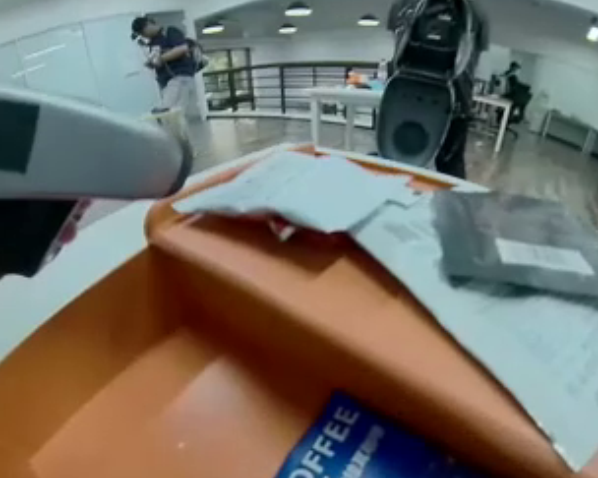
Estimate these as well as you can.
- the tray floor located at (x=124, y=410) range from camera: 12.4 cm
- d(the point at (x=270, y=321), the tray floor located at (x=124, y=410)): 10.0 cm
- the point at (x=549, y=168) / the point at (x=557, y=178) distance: 35.6 cm
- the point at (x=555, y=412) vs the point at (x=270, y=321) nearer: The point at (x=555, y=412)
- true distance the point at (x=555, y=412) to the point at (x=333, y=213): 9.2 cm
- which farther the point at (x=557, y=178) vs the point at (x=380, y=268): The point at (x=557, y=178)
